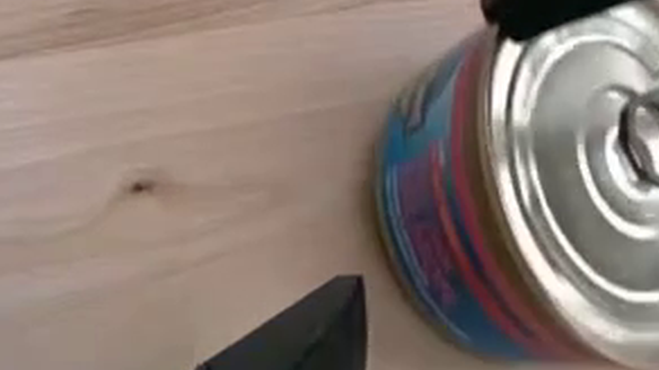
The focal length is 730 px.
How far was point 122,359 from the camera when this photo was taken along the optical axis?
0.137 meters

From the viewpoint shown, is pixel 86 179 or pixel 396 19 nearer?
pixel 86 179

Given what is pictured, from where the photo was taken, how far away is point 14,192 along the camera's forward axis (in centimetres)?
13.8

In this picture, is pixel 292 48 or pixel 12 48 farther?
pixel 292 48

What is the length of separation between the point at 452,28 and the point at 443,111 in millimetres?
61

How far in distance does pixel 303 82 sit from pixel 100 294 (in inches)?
2.54

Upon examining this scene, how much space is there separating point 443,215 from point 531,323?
2.7 centimetres

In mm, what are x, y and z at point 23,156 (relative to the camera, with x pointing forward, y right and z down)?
(140, -54, -5)

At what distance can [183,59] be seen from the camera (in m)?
0.160

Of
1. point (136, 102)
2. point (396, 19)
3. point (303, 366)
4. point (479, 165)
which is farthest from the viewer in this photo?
point (396, 19)

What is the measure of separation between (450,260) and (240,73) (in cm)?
6.2

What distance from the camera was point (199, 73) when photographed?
0.526 ft

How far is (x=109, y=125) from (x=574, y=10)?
0.090m

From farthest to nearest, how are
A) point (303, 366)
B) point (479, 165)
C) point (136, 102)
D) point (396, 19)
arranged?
1. point (396, 19)
2. point (136, 102)
3. point (479, 165)
4. point (303, 366)

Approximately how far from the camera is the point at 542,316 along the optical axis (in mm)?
130

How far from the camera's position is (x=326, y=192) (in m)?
0.164

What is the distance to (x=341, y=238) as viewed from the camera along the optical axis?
0.163 metres

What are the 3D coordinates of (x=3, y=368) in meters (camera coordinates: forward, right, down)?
(0.129, -0.053, 0.030)

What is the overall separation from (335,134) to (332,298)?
0.251 ft

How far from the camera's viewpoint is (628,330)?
0.434 feet

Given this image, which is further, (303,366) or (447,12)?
(447,12)

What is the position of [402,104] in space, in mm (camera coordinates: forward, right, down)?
(167, 17, -18)

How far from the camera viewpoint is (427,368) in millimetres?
162
